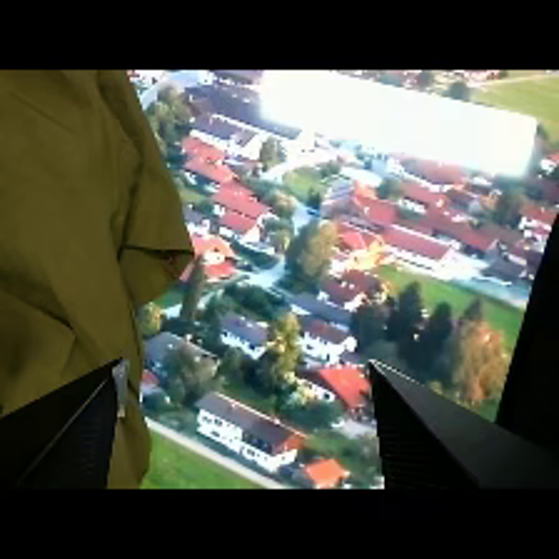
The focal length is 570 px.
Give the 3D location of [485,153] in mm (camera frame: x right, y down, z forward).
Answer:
(182, -118, 430)

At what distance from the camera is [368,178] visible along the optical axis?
43.6cm

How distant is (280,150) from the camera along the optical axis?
440 mm

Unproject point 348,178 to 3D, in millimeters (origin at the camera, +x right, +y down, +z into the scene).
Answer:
(81, -101, 437)

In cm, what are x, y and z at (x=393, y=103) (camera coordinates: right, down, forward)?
(11.4, -15.7, 43.5)

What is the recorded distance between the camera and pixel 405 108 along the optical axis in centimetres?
43.6

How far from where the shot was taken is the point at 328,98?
43.7cm

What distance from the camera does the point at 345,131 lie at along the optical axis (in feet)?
1.435

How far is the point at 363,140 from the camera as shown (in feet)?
1.433

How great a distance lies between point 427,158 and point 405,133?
0.084 ft

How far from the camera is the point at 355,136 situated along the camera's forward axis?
1.434 feet

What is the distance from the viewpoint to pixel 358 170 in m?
0.436

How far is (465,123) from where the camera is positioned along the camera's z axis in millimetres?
433

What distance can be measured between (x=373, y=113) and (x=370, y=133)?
0.015m
